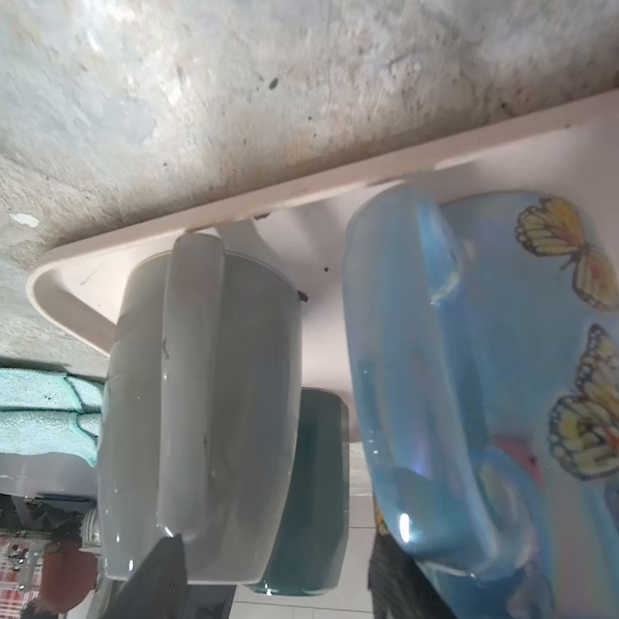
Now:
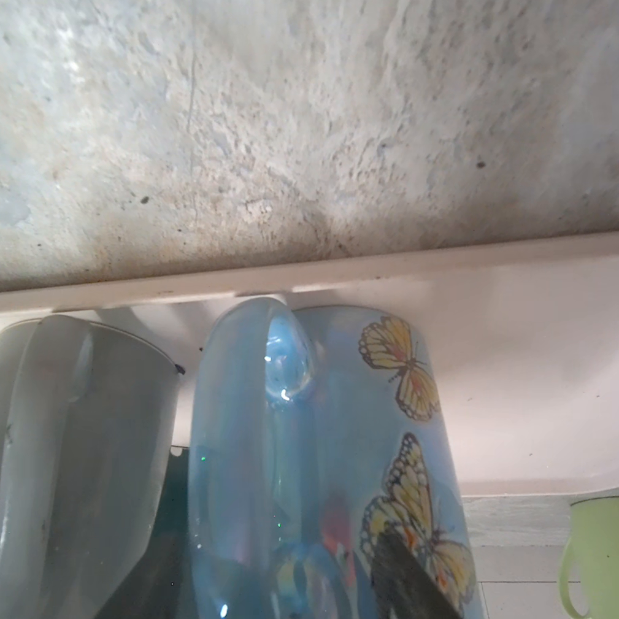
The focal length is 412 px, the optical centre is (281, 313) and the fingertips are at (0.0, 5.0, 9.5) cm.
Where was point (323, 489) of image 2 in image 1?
[488, 399]
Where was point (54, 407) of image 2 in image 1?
[200, 329]
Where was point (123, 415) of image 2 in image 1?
[258, 341]
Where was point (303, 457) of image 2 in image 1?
[459, 367]
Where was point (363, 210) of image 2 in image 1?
[541, 43]
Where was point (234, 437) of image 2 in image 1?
[398, 336]
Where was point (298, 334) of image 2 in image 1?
[443, 228]
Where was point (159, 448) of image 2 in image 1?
[292, 381]
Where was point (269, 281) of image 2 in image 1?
[411, 161]
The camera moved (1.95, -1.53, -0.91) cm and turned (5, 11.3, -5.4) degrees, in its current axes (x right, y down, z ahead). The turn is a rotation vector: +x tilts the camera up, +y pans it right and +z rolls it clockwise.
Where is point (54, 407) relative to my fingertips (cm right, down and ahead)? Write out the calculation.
In image 1: (200, 329)
Lens distortion: small, but non-square pixels can throw off triangulation
Depth: about 11.9 cm
Right of the camera: about -6.6 cm
Down from the camera: about 2.5 cm
From the fingertips = (right, down, depth) - fingertips = (-6.6, 2.5, 11.9) - (0.0, 5.0, 9.5) = (-6.6, -2.5, 2.4) cm
If I closed now, would that point be between the fingertips? no
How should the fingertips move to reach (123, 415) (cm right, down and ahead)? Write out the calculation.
In image 1: (258, 341)
Lens distortion: small
Without the rotation = (258, 341) rotated by (-5, -11.3, 5.4) degrees = (169, 373)
Parallax in x = 169 - 123 = 46 px
Pixels from centre = 169 - 281 = -112 px
Depth = (focal length * move right - pixels from centre * move ahead) / parallax = (412 * 1.95 - (-112) * (-0.91)) / 46 = (803.4 - 101.92) / 46 = 701.48 / 46 = 15.2 cm
Right of the camera: about -5.8 cm
Down from the camera: about 3.5 cm
From the fingertips = (right, down, depth) - fingertips = (-5.8, 3.5, 15.2) - (0.0, 5.0, 9.5) = (-5.8, -1.5, 5.7) cm
If I closed now, would that point be between the fingertips? no
